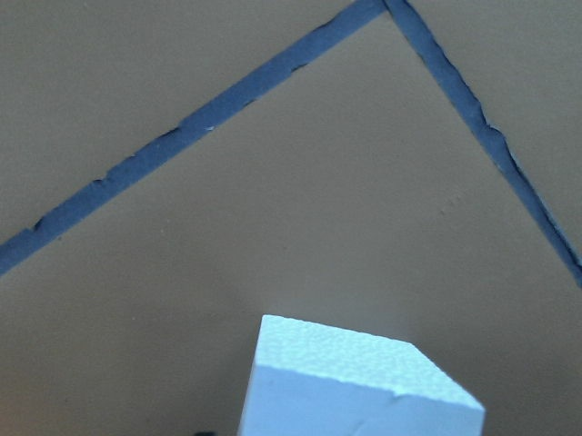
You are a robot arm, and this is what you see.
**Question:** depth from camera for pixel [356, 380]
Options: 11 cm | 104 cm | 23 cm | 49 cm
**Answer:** 11 cm

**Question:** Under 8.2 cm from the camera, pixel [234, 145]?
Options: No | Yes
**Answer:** No

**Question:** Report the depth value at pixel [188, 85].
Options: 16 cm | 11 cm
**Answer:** 16 cm

